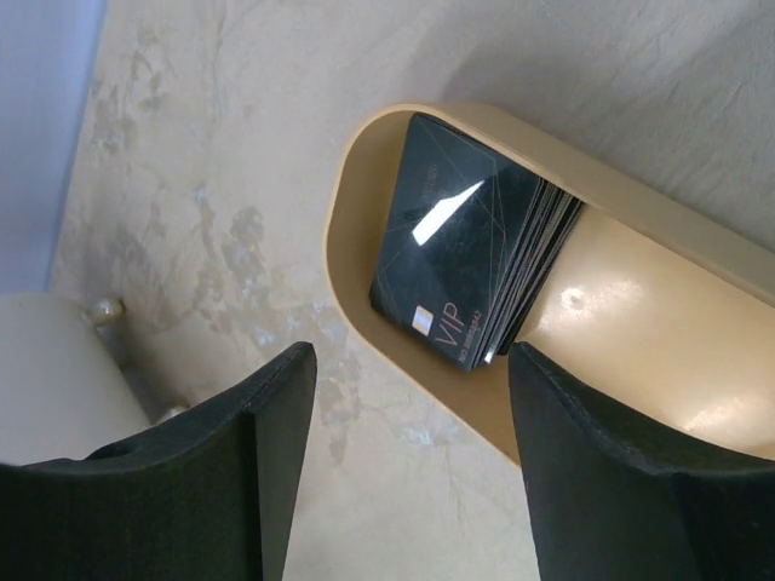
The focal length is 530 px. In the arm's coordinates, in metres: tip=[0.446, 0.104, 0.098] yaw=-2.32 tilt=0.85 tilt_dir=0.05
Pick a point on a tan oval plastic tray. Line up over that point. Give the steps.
Tan oval plastic tray: pixel (683, 320)
Spot straight below the gripper: (511, 299)
Offset right in the picture ~ 0.053 m
Offset up in the picture ~ -0.003 m
Picture right, in the arm's axes = (cos(yaw), sin(yaw)) = (cos(-2.32), sin(-2.32)) = (-0.681, -0.732)
Picture up, in the arm's axes = (-sin(yaw), cos(yaw)) = (0.732, -0.681)
Move = offset right * picture right + offset up * picture up = 0.053 * (-0.681, -0.732) + (-0.003) * (0.732, -0.681) = (-0.038, -0.037) m
Target = tip + move = (0.446, 0.104) + (-0.038, -0.037) = (0.408, 0.067) m
Length of the move = sqrt((-0.038)**2 + (-0.037)**2) = 0.053 m
Already lined up (within 0.02 m)? 0.053 >= 0.02, so no
